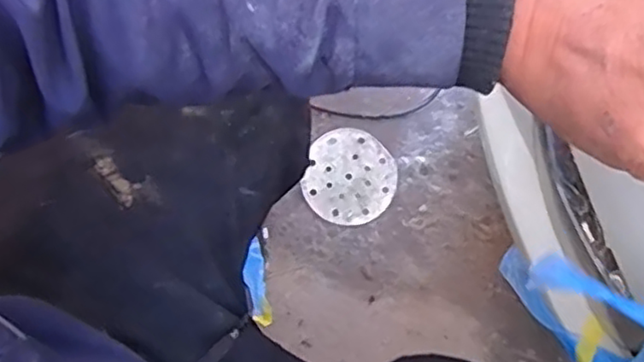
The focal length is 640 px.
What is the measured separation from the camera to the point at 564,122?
0.28 meters

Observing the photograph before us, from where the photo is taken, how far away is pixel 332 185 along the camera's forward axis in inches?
37.96

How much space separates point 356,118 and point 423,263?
243 millimetres

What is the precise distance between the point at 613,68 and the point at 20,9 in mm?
232

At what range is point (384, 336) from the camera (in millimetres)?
904

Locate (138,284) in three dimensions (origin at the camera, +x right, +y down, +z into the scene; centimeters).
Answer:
(-13.4, 7.6, 47.0)

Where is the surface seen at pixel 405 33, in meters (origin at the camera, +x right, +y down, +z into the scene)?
(0.036, -0.064, 0.282)

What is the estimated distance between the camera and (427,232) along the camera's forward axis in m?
0.96

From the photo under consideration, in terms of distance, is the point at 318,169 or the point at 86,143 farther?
the point at 318,169

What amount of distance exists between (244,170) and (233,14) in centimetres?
21.4

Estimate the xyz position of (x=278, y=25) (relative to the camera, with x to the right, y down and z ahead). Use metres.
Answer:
(-0.019, -0.068, 0.281)

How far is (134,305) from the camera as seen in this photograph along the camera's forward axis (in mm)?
473

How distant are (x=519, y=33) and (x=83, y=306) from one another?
357 mm

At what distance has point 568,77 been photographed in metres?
0.27

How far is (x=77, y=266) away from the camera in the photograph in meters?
0.46

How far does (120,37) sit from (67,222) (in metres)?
0.22

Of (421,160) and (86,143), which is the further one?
(421,160)

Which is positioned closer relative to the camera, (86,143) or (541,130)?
(86,143)

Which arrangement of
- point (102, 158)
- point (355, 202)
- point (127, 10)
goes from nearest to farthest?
point (127, 10) → point (102, 158) → point (355, 202)

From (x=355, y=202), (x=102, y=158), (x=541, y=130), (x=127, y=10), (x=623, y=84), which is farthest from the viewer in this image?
(x=355, y=202)

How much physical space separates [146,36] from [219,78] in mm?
38

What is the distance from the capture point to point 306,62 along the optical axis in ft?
0.96

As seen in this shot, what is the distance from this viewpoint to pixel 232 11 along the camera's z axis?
275mm
